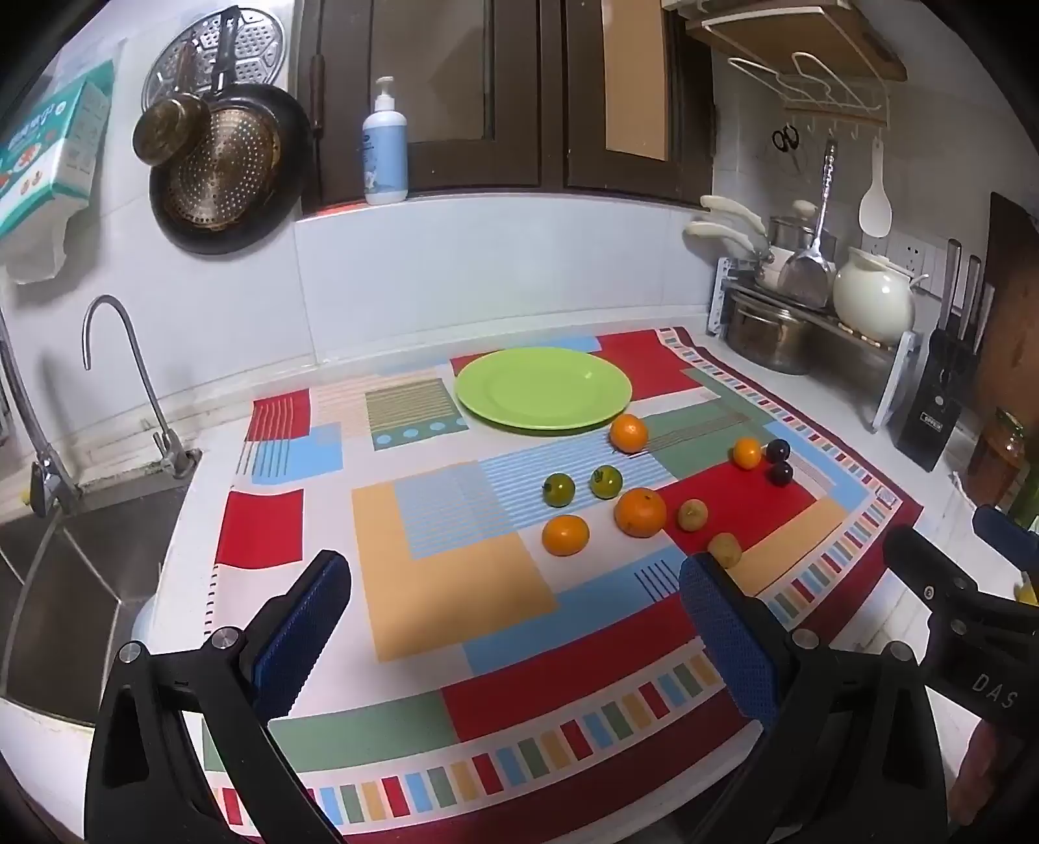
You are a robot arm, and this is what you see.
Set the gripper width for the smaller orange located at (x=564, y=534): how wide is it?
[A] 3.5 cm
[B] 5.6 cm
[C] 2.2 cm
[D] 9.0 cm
[A]
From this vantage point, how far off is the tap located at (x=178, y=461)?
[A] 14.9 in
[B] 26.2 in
[A]
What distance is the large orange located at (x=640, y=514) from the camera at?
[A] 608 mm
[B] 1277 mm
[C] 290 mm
[C]
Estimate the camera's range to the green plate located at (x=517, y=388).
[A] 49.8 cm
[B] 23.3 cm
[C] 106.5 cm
[A]
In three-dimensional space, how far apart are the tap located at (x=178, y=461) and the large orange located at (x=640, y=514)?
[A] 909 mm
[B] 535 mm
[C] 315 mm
[B]
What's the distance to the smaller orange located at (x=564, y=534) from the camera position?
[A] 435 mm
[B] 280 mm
[B]
